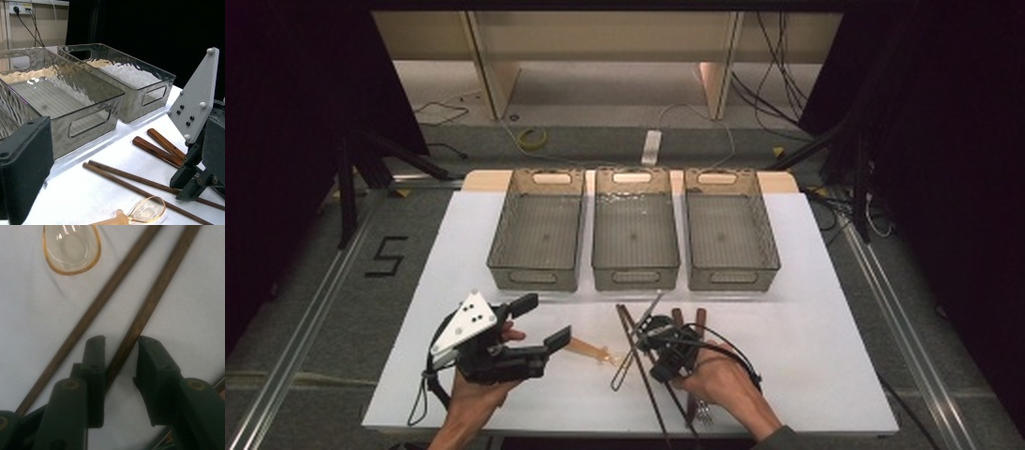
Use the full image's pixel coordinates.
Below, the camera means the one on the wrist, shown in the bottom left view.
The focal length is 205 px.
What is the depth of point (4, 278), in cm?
10.8
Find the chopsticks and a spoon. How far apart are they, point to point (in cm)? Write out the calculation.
Chopsticks: pixel (148, 309), depth: about 10.8 cm
Spoon: pixel (71, 247), depth: about 10.6 cm
Offset across the image: about 5.2 cm
Depth offset = 10.8 - 10.6 = 0.2 cm
Distance = sqrt(offset across the image^2 + depth offset^2) = sqrt(5.2^2 + 0.2^2) = 5.2 cm
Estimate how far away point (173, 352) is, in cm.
11.0
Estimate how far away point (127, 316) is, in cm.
10.9
